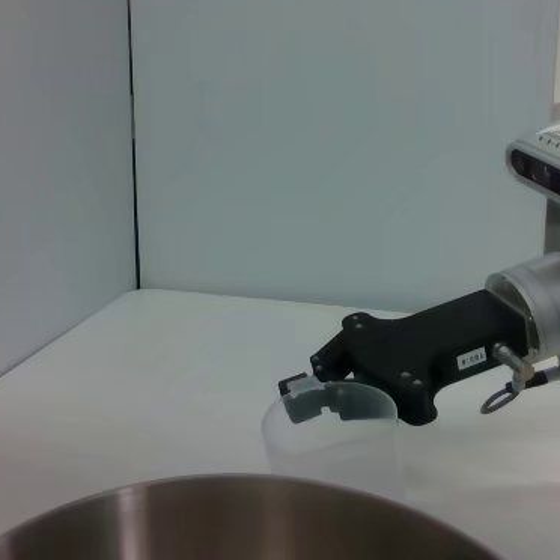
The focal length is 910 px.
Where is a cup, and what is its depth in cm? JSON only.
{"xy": [331, 441], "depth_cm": 49.8}
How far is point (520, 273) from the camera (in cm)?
54.8
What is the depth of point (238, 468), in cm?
58.6
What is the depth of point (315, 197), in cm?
90.0
